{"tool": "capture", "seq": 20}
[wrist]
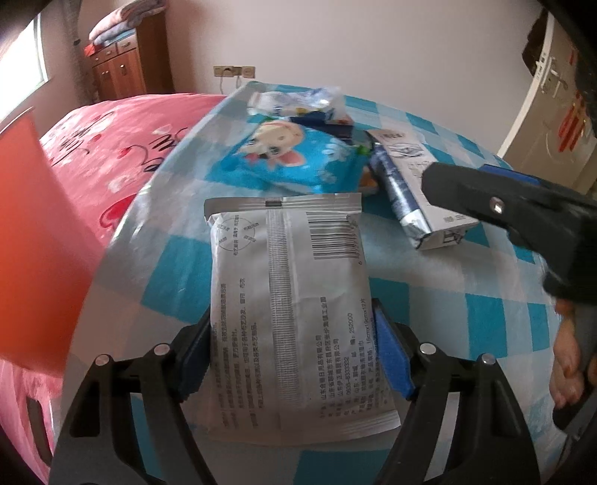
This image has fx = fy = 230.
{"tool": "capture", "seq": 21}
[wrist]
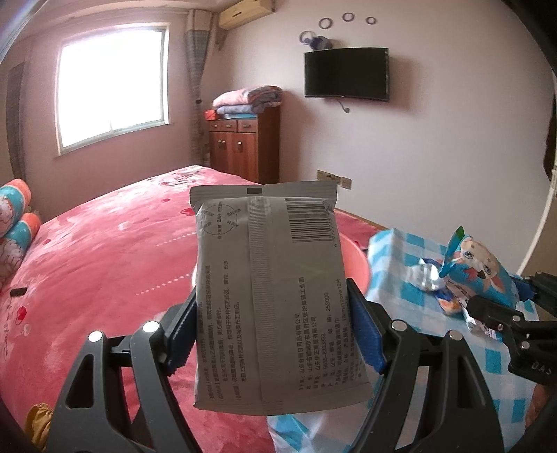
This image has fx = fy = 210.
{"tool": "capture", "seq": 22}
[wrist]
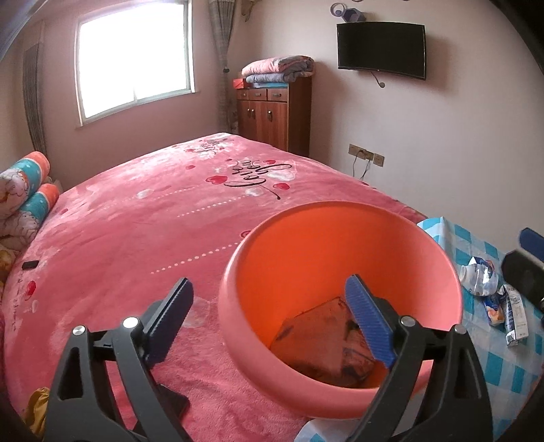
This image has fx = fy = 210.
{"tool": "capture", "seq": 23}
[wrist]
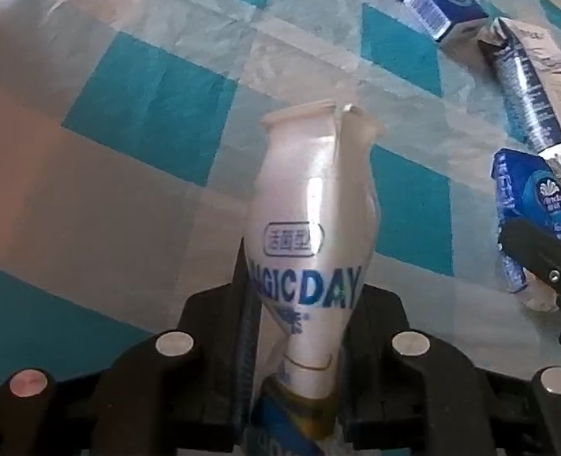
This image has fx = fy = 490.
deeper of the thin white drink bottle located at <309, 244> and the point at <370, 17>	point at <370, 17>
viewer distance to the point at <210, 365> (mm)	81
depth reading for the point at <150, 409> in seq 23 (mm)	68
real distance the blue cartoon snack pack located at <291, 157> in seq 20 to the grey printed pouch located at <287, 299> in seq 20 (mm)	104
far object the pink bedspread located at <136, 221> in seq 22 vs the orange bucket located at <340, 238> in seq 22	pink bedspread
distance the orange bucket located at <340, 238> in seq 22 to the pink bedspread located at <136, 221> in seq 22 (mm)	635
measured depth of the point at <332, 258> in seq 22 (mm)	263
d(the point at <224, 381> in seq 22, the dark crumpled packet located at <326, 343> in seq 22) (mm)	181
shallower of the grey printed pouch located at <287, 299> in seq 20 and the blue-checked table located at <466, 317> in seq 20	grey printed pouch
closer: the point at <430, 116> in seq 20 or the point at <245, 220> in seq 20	point at <245, 220> in seq 20
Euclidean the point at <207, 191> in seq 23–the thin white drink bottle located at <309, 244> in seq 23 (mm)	92
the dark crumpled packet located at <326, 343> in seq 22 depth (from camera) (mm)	223
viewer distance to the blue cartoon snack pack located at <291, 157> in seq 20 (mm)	156
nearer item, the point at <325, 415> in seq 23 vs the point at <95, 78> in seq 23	point at <325, 415> in seq 23
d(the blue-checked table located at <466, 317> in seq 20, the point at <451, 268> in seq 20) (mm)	43
